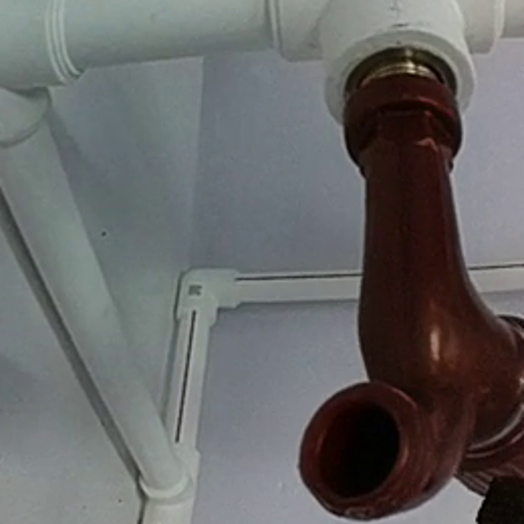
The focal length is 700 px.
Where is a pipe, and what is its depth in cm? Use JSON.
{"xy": [27, 166], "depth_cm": 23.7}
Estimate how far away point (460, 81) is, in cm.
15.6
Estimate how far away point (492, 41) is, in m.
0.174
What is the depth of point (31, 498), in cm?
27.7
